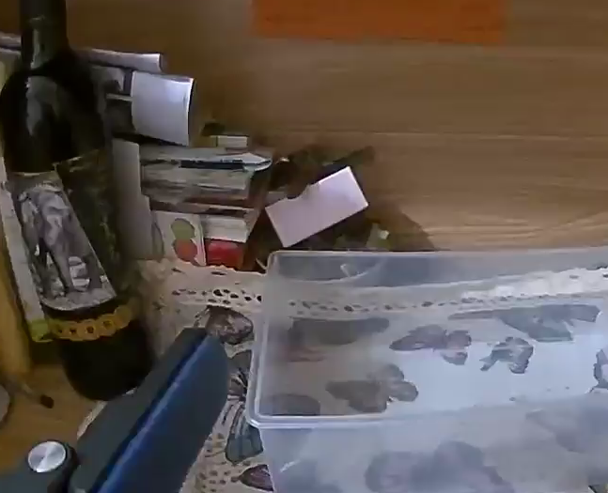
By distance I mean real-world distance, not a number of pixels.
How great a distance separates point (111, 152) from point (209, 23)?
170mm

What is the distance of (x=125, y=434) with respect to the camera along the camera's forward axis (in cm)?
8.5

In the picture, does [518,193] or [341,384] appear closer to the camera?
[341,384]

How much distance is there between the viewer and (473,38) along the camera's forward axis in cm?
43.5

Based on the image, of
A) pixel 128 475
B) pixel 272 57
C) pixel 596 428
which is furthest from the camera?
pixel 272 57

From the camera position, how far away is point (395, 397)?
356 mm

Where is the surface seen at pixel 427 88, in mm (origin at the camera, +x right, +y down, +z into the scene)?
(99, -130, 456)

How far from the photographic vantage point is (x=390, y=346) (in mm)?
405

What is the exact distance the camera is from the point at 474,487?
268mm

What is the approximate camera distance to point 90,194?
0.32 m

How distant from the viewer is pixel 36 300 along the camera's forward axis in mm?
378

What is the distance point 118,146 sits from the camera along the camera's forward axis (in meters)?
0.35

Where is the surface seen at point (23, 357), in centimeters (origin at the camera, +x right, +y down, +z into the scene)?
(-20.9, 8.4, 38.2)

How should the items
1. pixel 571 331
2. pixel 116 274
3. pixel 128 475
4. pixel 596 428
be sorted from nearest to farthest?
pixel 128 475 < pixel 596 428 < pixel 116 274 < pixel 571 331

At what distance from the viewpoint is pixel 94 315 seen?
1.114ft

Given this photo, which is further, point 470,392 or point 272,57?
point 272,57

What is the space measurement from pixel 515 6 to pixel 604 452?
350mm

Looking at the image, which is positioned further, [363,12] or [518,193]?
[518,193]

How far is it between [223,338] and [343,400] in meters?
0.10

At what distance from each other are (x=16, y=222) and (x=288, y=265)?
0.617ft

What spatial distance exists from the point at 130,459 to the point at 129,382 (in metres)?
0.31

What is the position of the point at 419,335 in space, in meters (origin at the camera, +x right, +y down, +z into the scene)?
(0.082, 0.066, 0.414)

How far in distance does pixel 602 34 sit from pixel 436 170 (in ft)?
0.62
